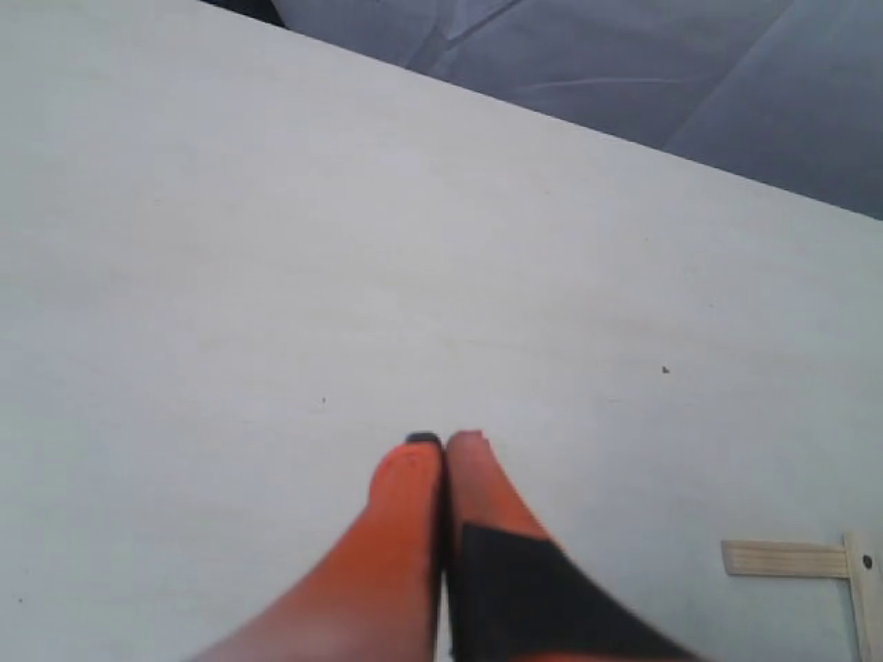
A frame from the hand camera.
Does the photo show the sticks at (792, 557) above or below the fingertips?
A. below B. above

A

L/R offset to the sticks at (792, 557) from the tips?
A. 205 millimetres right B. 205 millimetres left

A

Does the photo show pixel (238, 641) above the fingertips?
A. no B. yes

A

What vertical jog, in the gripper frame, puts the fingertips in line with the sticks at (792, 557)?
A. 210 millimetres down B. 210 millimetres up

A

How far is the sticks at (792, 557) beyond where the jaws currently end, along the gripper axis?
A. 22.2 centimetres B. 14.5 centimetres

A

